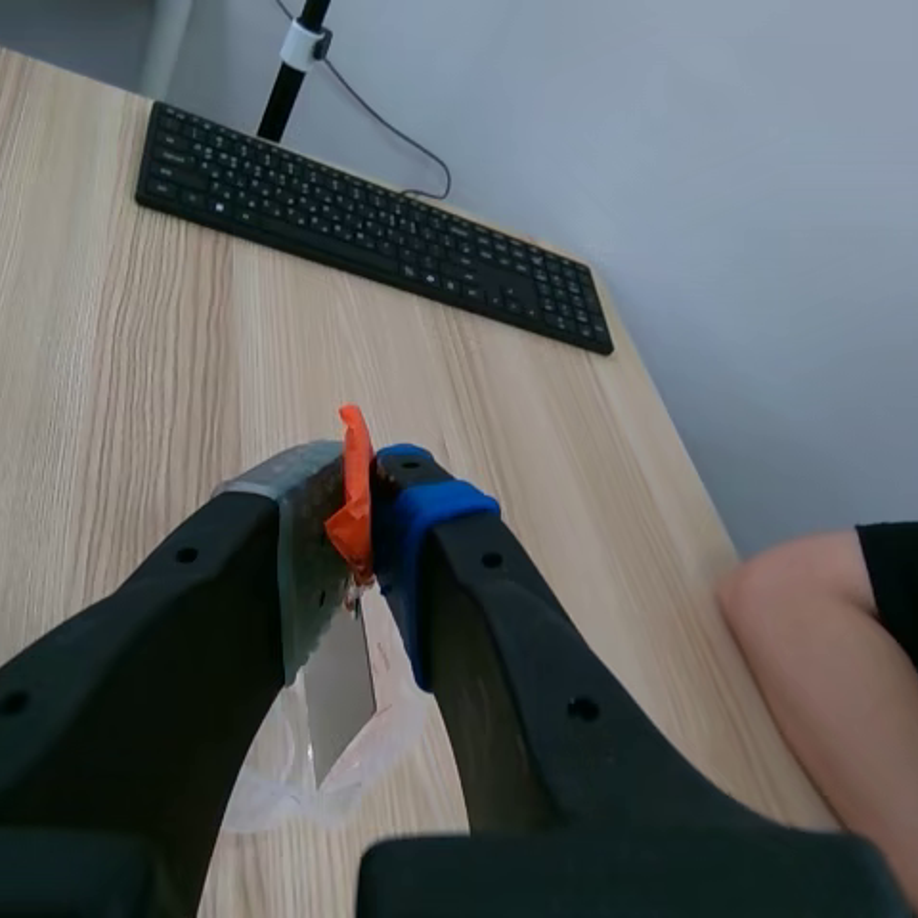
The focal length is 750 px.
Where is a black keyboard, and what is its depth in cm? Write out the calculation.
Location: (375, 228)
Endpoints: (144, 151), (601, 304)
Size in pixels = √((601 − 144)² + (304 − 151)²) = 482 px
True size ≈ 41.2 cm
Depth = focal length × true size ÷ size in pixels = 750 × 41.2 ÷ 482 = 64.1 cm
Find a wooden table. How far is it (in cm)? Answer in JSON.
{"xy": [39, 404], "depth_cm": 37.2}
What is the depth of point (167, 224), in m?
0.51
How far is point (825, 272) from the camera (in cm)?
69.4
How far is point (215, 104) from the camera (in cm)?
90.6
